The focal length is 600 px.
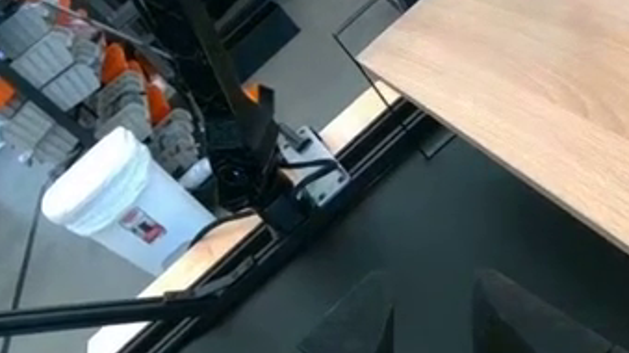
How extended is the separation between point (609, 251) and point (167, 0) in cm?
41.5

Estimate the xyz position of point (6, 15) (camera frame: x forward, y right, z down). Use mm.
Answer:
(2521, -1224, -640)

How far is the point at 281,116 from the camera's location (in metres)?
3.152

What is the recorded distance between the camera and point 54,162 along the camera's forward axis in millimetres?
2674

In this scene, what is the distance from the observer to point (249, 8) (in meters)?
3.963

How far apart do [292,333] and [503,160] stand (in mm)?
330

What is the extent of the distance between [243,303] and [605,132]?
477 millimetres

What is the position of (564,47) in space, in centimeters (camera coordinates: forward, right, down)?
(38.9, 16.9, -8.7)

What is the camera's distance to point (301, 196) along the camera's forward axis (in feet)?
2.303

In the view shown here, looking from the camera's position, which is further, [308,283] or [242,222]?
[242,222]

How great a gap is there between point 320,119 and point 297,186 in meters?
2.184

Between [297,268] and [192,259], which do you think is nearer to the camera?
[297,268]

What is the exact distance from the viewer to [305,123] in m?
2.929

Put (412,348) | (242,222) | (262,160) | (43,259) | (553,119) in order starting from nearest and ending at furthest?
(553,119), (412,348), (262,160), (242,222), (43,259)

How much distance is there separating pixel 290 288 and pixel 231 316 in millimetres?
85

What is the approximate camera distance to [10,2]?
257.2cm

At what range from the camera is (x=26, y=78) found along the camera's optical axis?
249.8cm

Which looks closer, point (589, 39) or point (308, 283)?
point (589, 39)

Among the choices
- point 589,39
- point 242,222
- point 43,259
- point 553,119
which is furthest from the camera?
point 43,259

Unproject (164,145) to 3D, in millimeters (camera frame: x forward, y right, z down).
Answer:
(2941, -708, -144)

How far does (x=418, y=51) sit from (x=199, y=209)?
223.2 cm

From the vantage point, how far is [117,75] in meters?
3.129

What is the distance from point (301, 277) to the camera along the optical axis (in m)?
0.658
